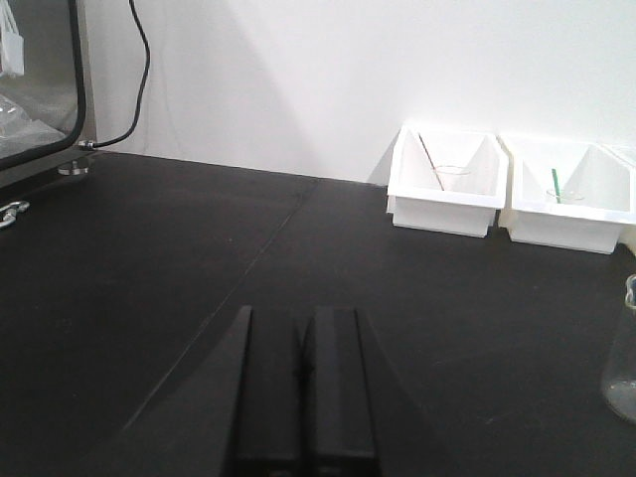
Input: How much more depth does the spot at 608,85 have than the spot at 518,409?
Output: 0.419 m.
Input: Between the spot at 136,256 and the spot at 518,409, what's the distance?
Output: 0.427 m.
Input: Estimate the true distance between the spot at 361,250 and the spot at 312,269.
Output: 0.089 m.
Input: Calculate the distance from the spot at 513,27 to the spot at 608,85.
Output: 0.180 m.
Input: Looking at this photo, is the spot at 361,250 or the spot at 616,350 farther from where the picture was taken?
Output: The spot at 361,250.
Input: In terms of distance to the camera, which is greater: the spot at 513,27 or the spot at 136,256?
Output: The spot at 513,27.
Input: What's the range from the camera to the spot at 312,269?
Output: 0.573 m.
